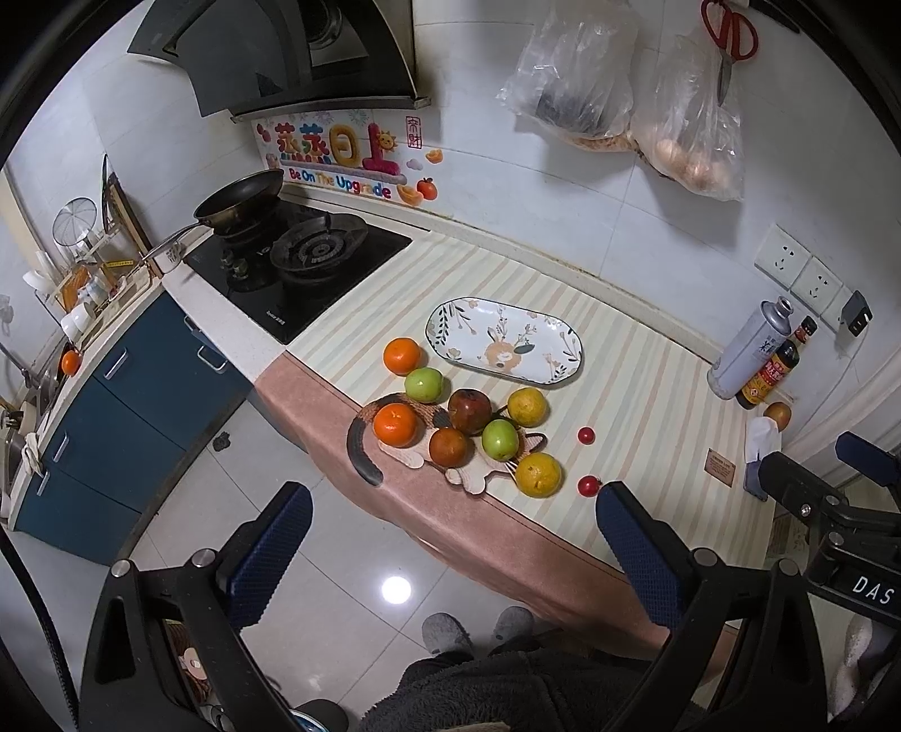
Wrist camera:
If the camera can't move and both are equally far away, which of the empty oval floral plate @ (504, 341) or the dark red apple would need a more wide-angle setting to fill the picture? the empty oval floral plate
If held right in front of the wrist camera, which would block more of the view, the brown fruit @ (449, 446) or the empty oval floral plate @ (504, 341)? the empty oval floral plate
